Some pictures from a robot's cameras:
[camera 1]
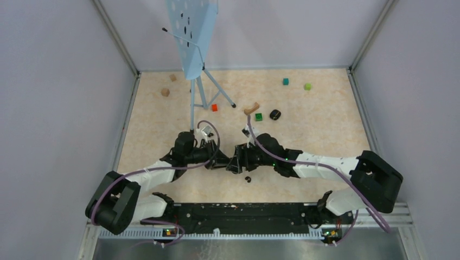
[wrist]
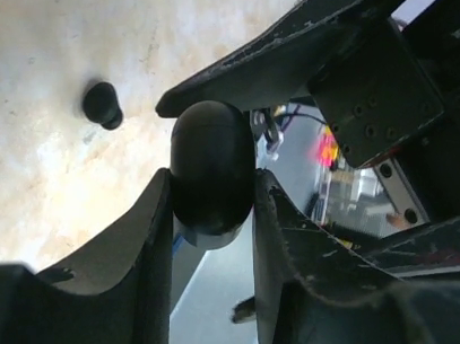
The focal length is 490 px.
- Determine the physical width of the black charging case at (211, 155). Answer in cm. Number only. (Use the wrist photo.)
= 2.3
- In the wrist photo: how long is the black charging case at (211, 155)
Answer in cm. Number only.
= 4.2
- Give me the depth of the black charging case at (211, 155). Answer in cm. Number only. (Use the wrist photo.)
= 12.7
